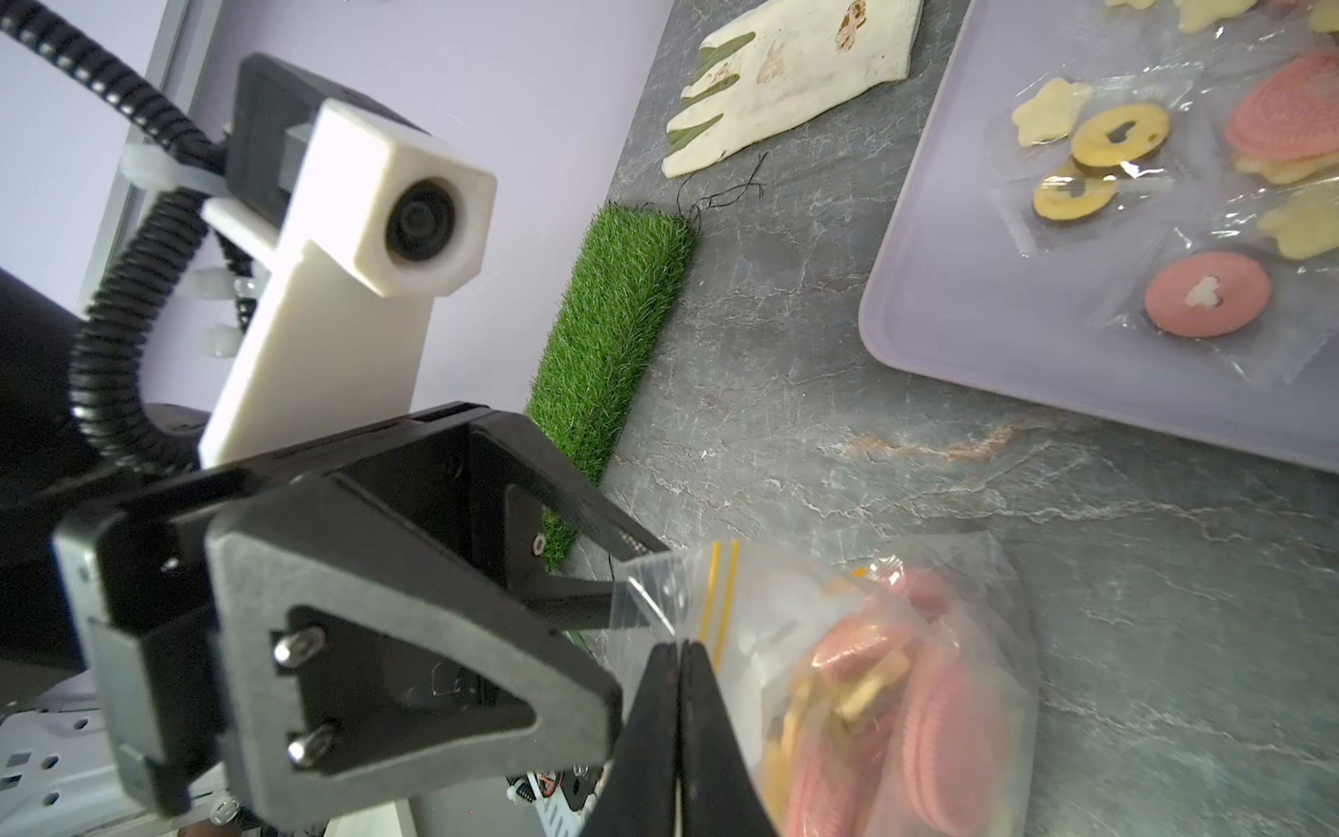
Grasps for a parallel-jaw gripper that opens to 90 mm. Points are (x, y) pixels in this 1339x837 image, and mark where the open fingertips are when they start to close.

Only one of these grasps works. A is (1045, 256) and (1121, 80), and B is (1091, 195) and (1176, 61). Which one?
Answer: A

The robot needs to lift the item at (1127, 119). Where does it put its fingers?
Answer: [[1059, 270], [1110, 73]]

